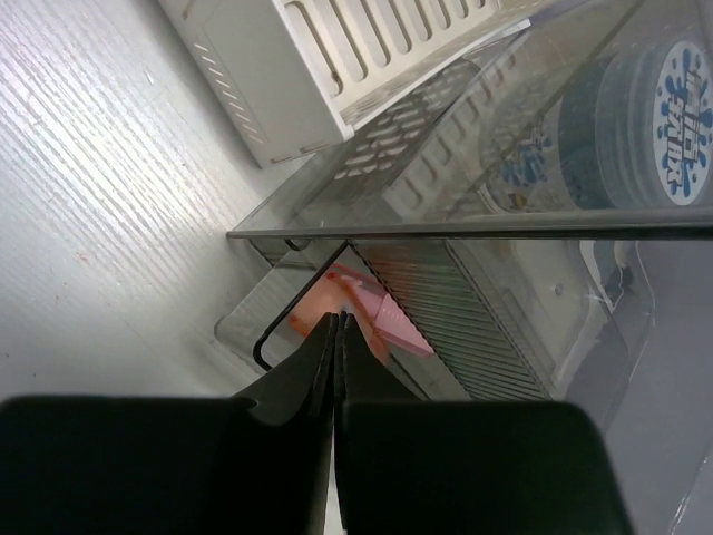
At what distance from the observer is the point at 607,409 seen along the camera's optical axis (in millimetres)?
292

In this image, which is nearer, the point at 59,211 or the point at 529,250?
the point at 59,211

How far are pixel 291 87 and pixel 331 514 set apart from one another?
0.17 meters

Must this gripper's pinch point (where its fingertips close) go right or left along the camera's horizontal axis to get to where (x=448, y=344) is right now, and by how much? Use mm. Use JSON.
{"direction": "right", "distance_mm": 45}

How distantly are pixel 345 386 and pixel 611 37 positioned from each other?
0.17m

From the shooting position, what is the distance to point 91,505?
2.9 centimetres

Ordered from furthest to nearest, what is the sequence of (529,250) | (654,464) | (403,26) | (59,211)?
(403,26)
(654,464)
(529,250)
(59,211)

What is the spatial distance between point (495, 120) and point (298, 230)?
0.317 feet

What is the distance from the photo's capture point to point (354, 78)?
28.4 cm

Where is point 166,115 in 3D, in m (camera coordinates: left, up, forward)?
(0.098, 0.082, 0.224)

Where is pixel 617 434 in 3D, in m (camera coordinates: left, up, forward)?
(-0.170, -0.104, 0.282)

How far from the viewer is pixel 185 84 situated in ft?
0.75

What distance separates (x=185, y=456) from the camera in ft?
0.10

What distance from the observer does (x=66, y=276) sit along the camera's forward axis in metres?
0.20

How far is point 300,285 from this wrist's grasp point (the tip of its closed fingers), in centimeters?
2.3

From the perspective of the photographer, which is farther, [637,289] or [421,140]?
[637,289]

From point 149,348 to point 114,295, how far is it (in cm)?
3.2

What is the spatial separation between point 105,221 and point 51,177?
0.03 m

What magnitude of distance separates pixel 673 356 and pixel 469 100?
23.8 centimetres

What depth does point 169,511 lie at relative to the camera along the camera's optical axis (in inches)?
1.13

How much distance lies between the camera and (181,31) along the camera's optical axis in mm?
219

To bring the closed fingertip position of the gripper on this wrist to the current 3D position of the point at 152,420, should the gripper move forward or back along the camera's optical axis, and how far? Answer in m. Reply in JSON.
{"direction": "back", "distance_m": 0.117}

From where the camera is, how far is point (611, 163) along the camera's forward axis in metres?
0.16

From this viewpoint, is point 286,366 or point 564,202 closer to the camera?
point 286,366

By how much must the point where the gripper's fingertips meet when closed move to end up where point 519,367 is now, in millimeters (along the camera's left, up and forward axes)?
(-66, -17, 9)

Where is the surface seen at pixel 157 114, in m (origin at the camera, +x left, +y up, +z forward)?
(0.102, 0.082, 0.221)

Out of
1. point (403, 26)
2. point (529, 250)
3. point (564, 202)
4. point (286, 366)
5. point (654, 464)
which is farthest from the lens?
point (403, 26)
